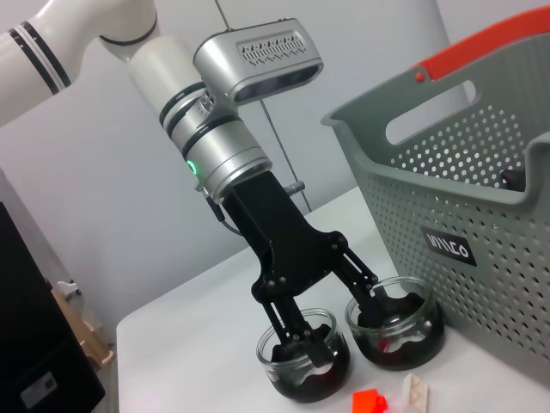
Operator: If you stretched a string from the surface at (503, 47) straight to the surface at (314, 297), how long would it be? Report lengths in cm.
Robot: 32.9 cm
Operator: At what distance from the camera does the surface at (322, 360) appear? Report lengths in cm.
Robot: 40.8 cm
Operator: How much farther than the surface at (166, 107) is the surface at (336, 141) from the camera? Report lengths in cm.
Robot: 47.4 cm
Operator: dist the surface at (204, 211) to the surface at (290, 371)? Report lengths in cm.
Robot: 48.3 cm
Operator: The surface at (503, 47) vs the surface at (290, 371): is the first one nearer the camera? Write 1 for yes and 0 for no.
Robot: 0
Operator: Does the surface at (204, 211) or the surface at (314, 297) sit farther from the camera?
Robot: The surface at (204, 211)
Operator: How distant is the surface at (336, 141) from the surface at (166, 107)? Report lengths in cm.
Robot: 51.4 cm
